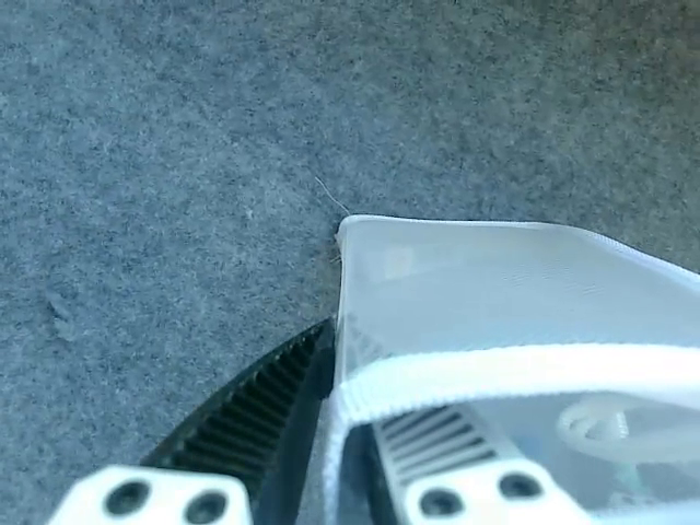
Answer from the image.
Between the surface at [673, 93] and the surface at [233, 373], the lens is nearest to the surface at [233, 373].
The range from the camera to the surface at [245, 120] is 0.288 metres.
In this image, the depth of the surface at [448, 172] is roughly 0.292 metres.
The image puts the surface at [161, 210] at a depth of 0.277 metres.
